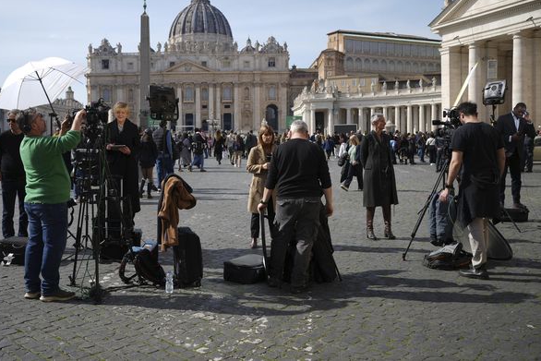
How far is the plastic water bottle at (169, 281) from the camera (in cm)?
523.4
